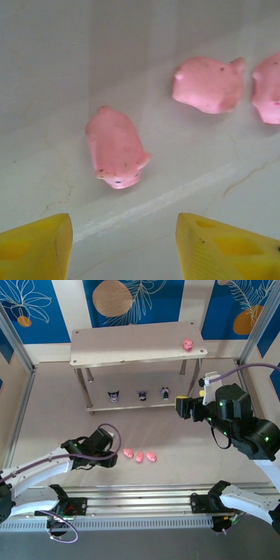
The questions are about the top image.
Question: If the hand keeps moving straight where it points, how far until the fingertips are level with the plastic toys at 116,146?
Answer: Close to 4.1 centimetres.

